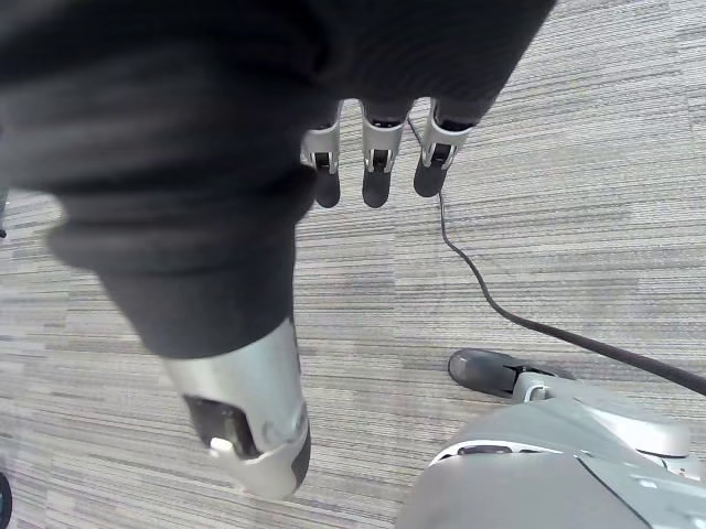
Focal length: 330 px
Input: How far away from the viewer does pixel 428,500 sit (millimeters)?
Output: ~136 millimeters
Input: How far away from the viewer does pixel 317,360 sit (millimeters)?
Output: ~678 millimeters
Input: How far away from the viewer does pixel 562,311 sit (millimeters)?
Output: ~535 millimeters
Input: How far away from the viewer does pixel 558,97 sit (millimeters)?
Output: ~579 millimeters
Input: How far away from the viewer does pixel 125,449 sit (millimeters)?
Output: ~842 millimeters
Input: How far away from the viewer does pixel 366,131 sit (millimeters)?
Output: ~127 millimeters
